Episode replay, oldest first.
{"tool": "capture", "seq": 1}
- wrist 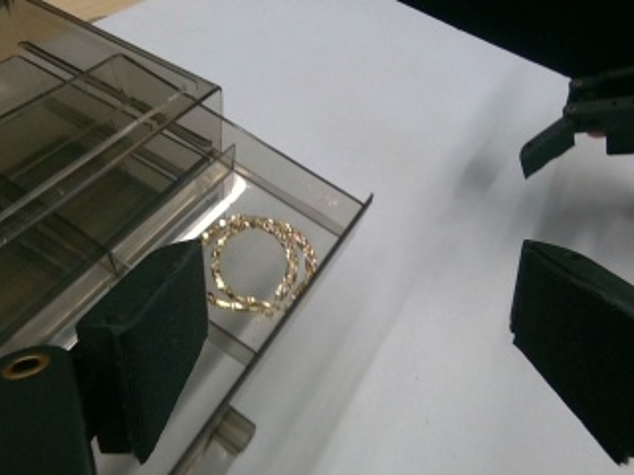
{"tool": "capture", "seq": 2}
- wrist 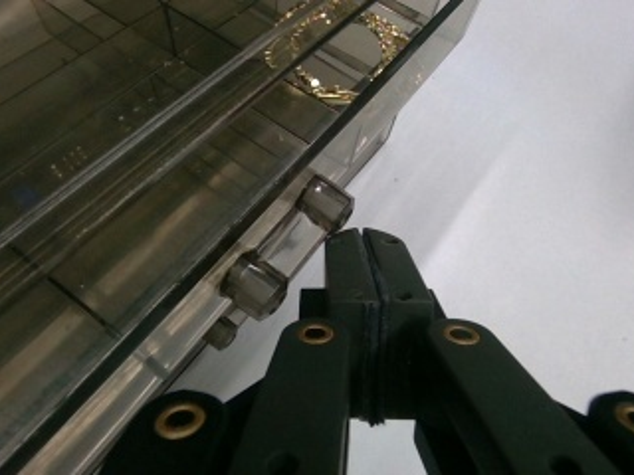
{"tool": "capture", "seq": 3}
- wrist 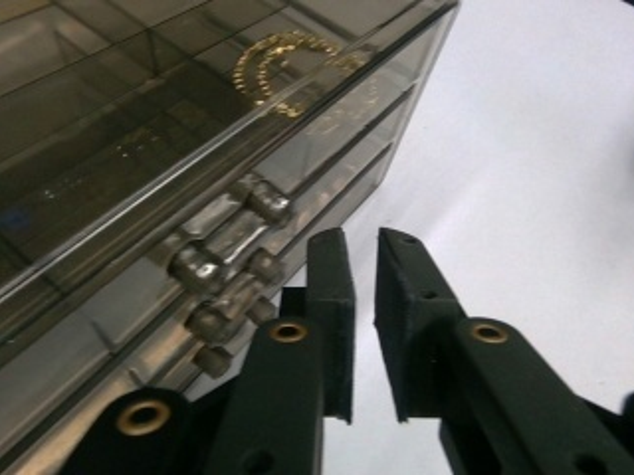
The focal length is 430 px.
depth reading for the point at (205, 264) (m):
0.099
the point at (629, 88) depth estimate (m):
0.334
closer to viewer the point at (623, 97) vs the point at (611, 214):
point at (611, 214)
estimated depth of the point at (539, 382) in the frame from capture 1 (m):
0.249
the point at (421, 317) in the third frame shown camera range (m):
0.078
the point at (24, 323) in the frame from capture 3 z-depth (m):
0.076
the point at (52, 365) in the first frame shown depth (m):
0.063
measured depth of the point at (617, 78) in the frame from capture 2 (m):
0.276
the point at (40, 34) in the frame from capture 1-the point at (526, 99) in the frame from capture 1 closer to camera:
point at (40, 34) in the frame from capture 1
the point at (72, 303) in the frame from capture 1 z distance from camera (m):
0.169
